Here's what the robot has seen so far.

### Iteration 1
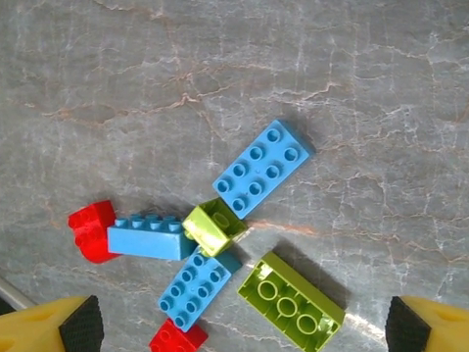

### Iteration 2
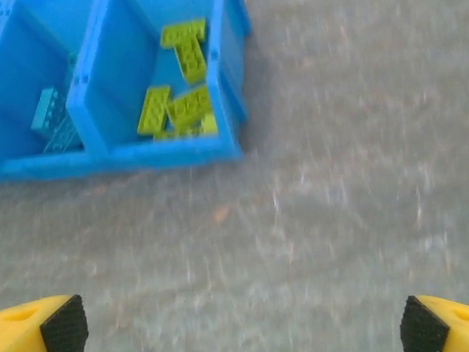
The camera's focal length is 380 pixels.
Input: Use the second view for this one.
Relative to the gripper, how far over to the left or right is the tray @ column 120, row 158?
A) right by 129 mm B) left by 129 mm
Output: B) left by 129 mm
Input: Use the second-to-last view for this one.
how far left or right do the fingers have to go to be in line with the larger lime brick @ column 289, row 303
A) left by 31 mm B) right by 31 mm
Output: B) right by 31 mm
